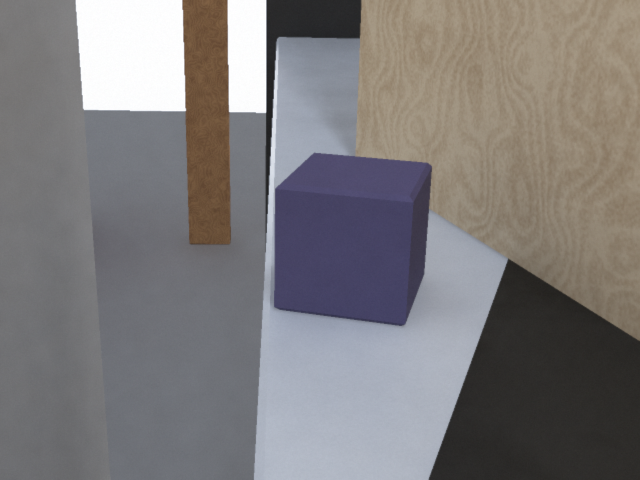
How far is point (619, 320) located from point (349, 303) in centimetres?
7.1

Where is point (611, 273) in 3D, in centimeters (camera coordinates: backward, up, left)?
(-22.5, -0.9, -7.7)

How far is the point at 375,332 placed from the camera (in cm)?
22.0

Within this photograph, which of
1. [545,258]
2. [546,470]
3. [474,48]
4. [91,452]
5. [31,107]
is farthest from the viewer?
[91,452]

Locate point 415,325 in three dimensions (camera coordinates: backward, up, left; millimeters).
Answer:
(-225, -23, -25)

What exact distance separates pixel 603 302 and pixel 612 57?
6.5cm

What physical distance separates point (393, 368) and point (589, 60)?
9.7cm

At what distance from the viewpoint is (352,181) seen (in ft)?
0.729

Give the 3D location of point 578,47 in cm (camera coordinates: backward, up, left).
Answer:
(-22.8, 5.1, -6.9)

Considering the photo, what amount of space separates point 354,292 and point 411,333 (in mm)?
18

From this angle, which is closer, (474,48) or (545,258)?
(545,258)

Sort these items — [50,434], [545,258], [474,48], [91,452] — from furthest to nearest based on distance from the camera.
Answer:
1. [91,452]
2. [50,434]
3. [474,48]
4. [545,258]

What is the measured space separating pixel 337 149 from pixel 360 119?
0.036m

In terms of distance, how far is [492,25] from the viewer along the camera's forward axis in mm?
265

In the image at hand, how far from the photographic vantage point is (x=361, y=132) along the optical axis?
36.6cm

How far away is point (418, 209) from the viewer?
0.730ft

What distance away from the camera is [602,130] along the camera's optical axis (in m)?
0.223

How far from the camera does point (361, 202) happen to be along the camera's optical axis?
21.4cm

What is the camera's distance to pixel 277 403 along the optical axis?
186mm

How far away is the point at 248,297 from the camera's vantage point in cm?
239.8

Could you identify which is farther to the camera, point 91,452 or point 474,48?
point 91,452

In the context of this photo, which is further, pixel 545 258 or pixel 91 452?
pixel 91 452

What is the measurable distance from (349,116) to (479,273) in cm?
22.5
